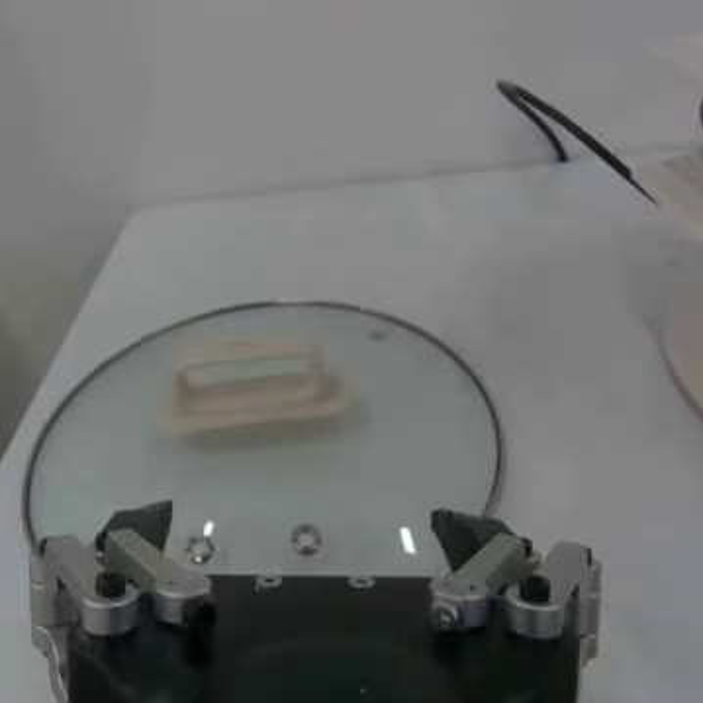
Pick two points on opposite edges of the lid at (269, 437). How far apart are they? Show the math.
Real size ≈ 28.1 cm
Endpoints: (43, 434), (499, 441)
Apparent size = √((499 - 43)² + (441 - 434)²) = 456 px
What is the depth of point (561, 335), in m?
0.44
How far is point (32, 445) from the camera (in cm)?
40.9
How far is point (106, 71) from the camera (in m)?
0.61
